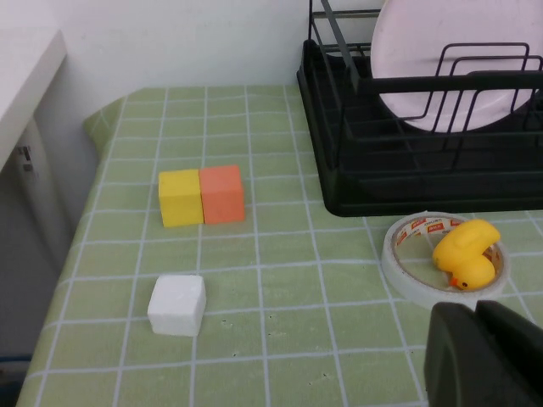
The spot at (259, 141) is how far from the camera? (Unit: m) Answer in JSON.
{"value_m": 0.569}
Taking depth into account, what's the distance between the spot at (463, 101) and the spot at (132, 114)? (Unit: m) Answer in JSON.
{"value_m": 0.378}
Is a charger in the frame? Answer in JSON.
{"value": false}
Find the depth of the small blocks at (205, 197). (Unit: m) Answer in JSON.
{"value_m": 0.444}
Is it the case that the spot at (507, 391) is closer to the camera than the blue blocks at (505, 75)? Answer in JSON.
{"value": null}
